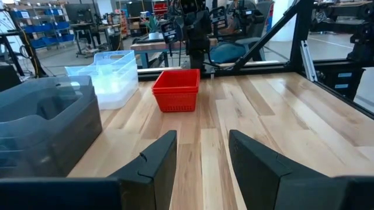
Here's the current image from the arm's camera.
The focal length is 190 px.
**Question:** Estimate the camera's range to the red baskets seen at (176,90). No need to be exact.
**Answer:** Approximately 18 inches.

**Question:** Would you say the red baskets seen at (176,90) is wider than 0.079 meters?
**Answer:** Yes.

